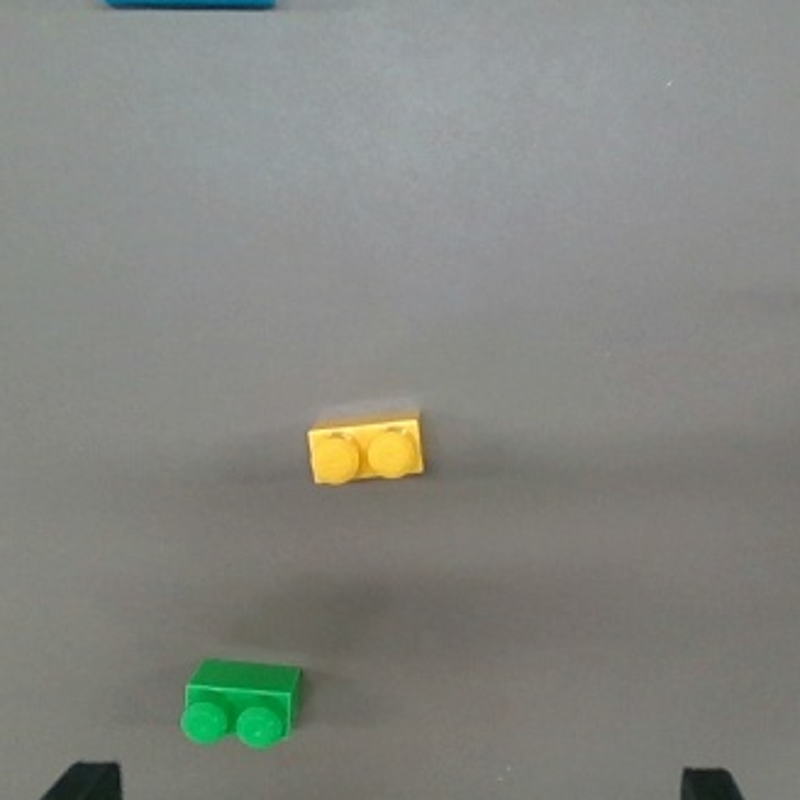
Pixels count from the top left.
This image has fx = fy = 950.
Direction in the image for moving the green brick at (245,701) to the yellow block at (357,450)? Answer up or down.

up

In the frame, are the gripper jaws left or right of the green brick at (245,701)?

right

Will a move to the left bring the gripper farther from the yellow block at (357,450)?

no

